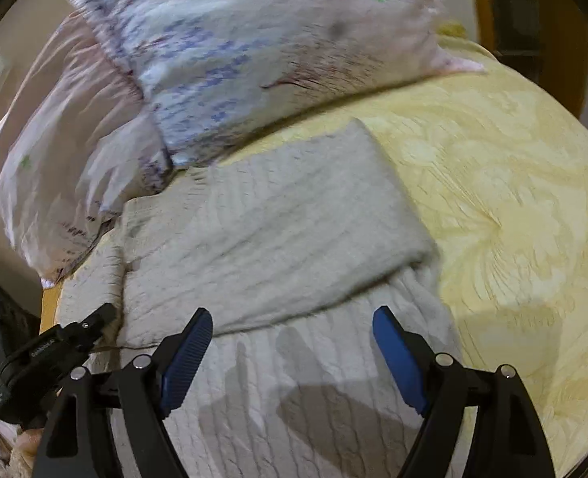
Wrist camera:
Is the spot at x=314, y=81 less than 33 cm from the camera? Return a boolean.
True
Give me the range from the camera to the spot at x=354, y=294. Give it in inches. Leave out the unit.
5.5
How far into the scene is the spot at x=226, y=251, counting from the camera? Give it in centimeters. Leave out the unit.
19.7
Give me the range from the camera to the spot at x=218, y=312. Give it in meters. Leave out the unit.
0.170
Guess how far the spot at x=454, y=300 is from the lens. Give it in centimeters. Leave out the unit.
12.0
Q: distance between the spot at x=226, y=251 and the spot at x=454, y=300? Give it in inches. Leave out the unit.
6.7
